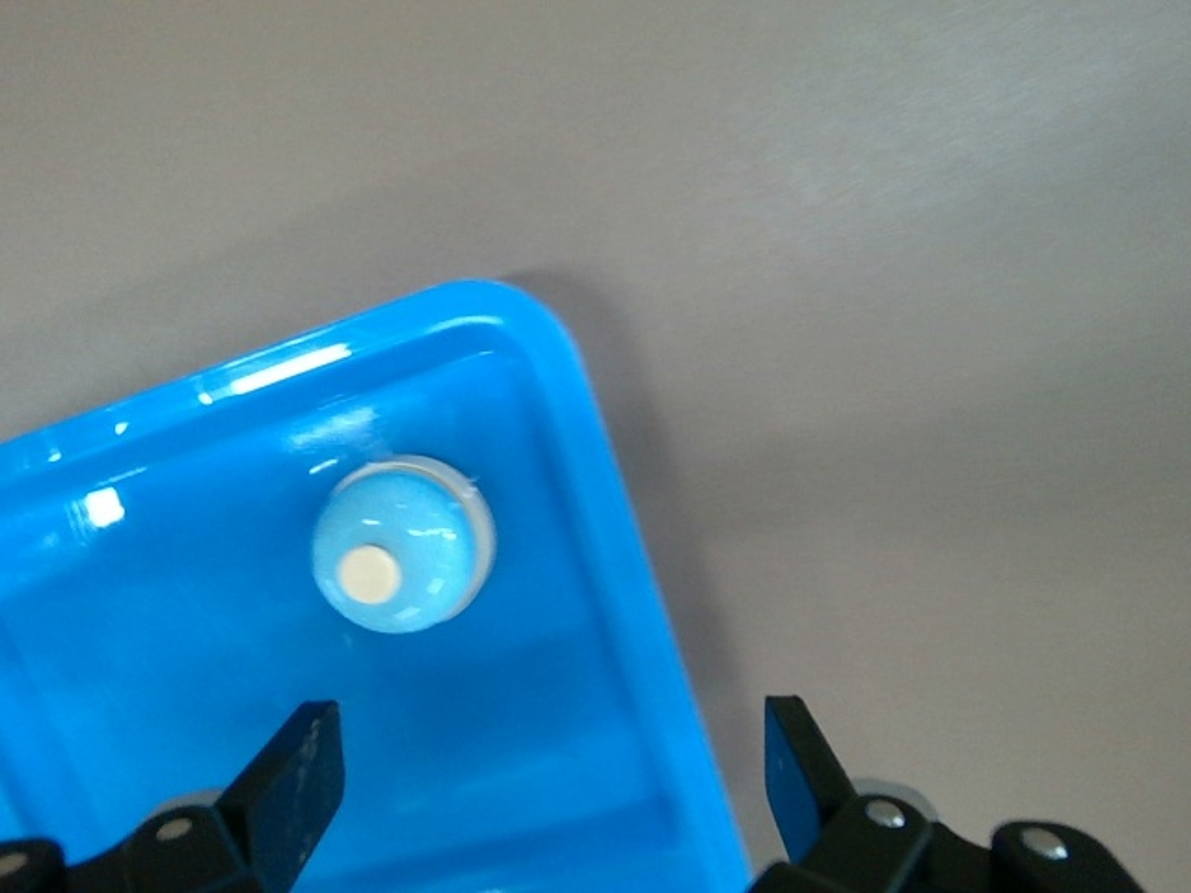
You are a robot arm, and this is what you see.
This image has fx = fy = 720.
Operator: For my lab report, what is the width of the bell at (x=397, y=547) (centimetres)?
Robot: 6.1 cm
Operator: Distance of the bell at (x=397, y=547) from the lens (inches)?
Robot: 9.3 in
